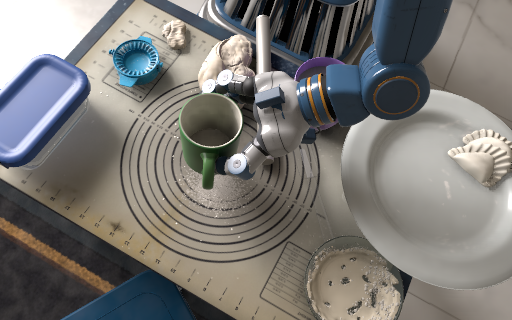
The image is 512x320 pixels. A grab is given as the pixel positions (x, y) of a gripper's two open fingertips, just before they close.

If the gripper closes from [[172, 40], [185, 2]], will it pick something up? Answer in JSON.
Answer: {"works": false, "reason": "finger_hits_object"}

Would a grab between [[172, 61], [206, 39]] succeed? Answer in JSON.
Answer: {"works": false, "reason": "misses"}

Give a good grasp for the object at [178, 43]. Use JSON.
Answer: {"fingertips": [[155, 37], [192, 35]]}

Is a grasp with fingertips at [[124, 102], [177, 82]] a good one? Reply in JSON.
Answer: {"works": false, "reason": "slips"}

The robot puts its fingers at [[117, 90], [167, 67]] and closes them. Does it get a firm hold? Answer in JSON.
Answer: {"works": true}

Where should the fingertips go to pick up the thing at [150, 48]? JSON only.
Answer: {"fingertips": [[110, 72], [165, 61]]}

